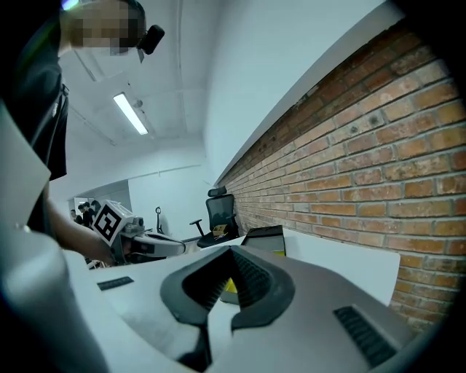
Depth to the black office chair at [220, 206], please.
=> 1.758 m
